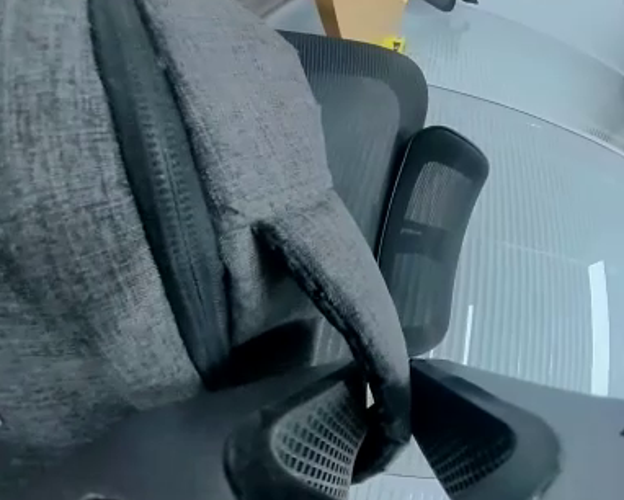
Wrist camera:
How far is the surface at (456, 110) from where the picture was taken?
[A] 61.5 cm
[B] 36.1 cm
[C] 21.2 cm
[D] 12.5 cm
Answer: [A]
What's the distance from my viewpoint to the surface at (513, 87)?
[A] 36.7 cm
[B] 102.4 cm
[C] 61.3 cm
Answer: [C]
how far past the surface at (420, 239) is the surface at (489, 286), depth-wise
[A] 10.3 cm
[B] 18.3 cm
Answer: [A]
Seen from the camera, which is farther off, the surface at (572, 38) or the surface at (536, 178)?
[A] the surface at (572, 38)
[B] the surface at (536, 178)
Answer: [A]
Depth of the surface at (538, 227) from the viewer?
[A] 100.5 cm
[B] 45.7 cm
Answer: [B]
Let me check the distance from the surface at (572, 38) to the surface at (513, 87).
[A] 110.9 cm
[B] 186.7 cm
[C] 314.2 cm
Answer: [A]
